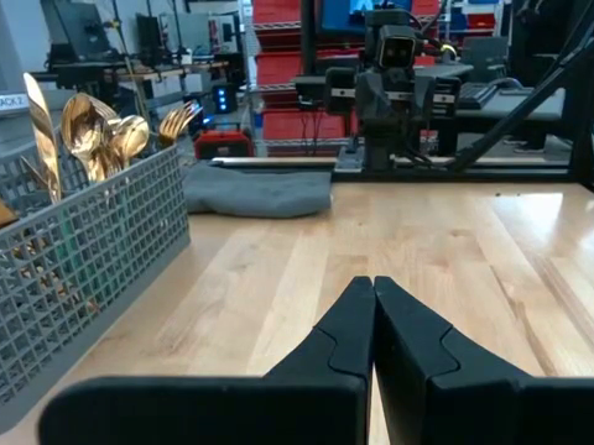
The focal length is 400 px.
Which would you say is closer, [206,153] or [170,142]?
[170,142]

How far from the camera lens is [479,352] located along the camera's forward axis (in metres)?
0.061

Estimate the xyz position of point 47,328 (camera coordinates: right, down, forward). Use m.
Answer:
(-0.190, 0.082, 0.326)

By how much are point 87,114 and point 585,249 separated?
1.937ft

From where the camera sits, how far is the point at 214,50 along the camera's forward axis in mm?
5242

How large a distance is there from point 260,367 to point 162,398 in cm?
30.7

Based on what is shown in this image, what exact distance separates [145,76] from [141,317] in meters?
4.378

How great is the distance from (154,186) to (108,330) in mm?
163

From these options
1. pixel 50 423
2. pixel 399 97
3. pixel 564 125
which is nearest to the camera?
pixel 50 423

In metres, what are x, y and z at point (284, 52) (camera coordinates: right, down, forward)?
(-0.072, -1.034, 2.460)

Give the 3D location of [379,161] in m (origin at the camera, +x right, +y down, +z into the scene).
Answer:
(0.152, -0.112, 0.725)

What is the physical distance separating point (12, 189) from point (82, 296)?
0.469 feet

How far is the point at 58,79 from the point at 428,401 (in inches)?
174.23

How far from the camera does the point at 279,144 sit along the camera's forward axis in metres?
2.578

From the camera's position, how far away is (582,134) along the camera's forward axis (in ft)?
2.095

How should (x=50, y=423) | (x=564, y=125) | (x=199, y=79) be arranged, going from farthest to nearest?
1. (x=199, y=79)
2. (x=564, y=125)
3. (x=50, y=423)

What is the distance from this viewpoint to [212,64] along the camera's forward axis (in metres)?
5.063

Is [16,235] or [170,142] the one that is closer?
[16,235]

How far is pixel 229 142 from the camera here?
11.315 ft

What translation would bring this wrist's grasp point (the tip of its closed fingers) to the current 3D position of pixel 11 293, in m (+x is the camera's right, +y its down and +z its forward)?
(-0.213, 0.028, 0.182)

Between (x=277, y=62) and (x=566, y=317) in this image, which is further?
(x=277, y=62)

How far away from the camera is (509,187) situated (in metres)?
0.660

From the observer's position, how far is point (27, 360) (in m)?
0.306

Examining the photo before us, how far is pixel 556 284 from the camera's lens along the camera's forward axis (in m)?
0.391

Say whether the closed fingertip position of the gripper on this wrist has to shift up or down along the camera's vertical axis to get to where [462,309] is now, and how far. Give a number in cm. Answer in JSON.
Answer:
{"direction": "down", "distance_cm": 6.4}

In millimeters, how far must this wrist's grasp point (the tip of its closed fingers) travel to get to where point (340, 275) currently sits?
342

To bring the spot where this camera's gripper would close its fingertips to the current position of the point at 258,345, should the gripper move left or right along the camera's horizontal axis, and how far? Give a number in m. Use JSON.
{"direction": "left", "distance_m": 0.054}
